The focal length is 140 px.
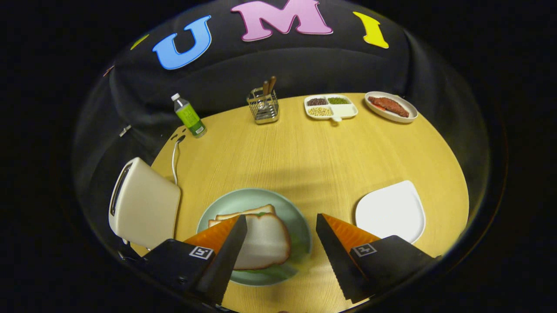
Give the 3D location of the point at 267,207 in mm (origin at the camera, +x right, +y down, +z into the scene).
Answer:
(-25, 83, 219)

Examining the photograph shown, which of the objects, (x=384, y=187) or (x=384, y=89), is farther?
(x=384, y=89)

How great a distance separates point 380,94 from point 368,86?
0.524 feet

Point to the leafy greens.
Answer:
(270, 271)

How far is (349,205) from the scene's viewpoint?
0.704 feet

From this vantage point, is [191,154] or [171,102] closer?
[191,154]

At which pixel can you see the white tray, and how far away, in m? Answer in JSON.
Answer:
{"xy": [391, 213], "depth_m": 0.172}

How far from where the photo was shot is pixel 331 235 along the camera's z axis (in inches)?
3.94

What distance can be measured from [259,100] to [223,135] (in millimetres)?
183

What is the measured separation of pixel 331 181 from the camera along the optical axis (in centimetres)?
25.5

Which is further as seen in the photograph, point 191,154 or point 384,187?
point 191,154

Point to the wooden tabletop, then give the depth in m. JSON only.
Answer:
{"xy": [313, 156], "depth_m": 0.306}

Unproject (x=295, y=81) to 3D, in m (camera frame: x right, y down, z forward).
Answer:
(0.054, -0.391, 0.509)

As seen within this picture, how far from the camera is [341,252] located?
75 mm

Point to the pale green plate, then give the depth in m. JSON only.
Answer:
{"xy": [244, 202], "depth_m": 0.248}

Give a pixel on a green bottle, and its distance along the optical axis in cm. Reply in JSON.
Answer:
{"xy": [189, 115], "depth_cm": 41.0}

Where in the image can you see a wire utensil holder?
(263,106)

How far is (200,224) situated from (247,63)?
2.055 ft

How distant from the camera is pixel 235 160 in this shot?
1.146ft

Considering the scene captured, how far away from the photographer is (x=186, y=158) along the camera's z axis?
1.336 ft

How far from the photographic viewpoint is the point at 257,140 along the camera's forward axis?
38.6cm

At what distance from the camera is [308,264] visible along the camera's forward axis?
153 mm

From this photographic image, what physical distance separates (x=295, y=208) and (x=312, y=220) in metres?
0.043
